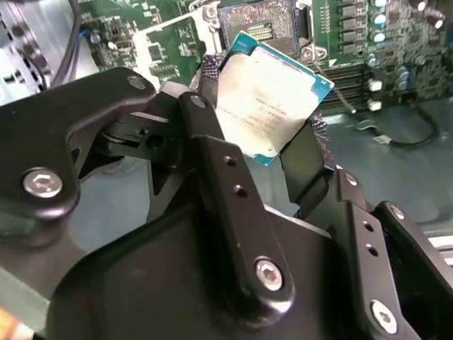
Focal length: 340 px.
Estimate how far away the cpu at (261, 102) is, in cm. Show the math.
Real size: about 4.3 cm
Endpoints: (217, 76), (302, 126)
Size in the image = sqrt((302 - 217)^2 + (126 - 76)^2) = 99 px
Distance = focal length * real size / size in the image = 340 * 4.3 / 99 = 14.8 cm
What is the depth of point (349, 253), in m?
0.080
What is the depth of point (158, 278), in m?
0.059
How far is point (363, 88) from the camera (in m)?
0.295
